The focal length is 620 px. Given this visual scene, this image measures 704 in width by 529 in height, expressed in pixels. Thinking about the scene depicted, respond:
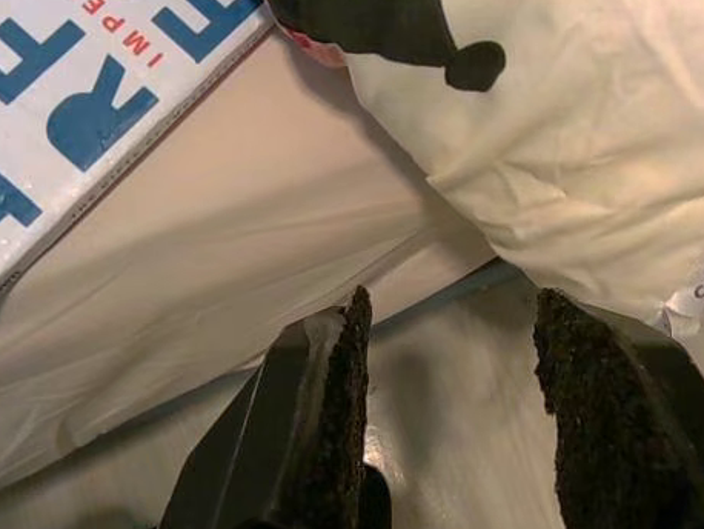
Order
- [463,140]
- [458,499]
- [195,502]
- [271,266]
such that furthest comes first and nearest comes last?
[458,499] > [271,266] > [463,140] > [195,502]

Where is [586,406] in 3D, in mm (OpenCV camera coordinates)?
(33, 20, 85)

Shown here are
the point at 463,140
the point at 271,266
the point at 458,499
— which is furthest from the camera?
the point at 458,499

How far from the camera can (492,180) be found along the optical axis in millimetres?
211

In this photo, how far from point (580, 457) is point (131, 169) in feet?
0.71

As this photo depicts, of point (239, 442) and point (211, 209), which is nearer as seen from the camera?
point (239, 442)

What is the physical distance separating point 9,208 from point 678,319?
252 millimetres

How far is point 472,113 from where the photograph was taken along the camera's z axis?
0.20 m

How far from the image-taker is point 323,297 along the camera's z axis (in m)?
0.35

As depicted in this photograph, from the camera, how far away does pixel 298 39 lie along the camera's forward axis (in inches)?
8.66

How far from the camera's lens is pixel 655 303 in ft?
0.73

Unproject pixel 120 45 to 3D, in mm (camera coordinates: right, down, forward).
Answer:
(-88, -84, 246)

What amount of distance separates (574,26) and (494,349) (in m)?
0.52

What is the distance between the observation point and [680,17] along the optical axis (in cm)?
16.2

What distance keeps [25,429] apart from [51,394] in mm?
39

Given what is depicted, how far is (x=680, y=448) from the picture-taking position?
0.06 m

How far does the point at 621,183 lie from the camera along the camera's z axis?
195 mm

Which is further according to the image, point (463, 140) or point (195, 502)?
point (463, 140)

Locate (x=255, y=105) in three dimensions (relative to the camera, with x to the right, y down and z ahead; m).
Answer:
(-0.038, -0.064, 0.255)

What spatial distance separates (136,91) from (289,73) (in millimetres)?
59

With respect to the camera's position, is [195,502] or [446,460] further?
[446,460]

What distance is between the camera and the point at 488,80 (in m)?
0.19

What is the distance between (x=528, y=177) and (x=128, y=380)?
0.802 feet
